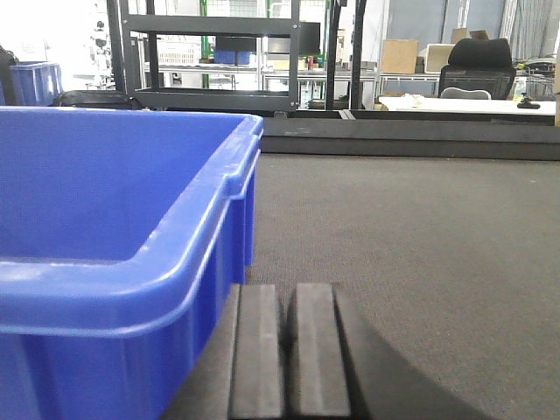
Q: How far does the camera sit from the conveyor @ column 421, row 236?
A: ~57.4 centimetres.
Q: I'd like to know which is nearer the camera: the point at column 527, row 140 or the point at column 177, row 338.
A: The point at column 177, row 338.
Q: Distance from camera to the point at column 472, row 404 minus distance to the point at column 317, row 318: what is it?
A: ~21.6 centimetres.
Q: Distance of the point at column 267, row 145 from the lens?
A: ~99.4 centimetres.
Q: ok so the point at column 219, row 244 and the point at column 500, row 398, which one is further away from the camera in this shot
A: The point at column 500, row 398.
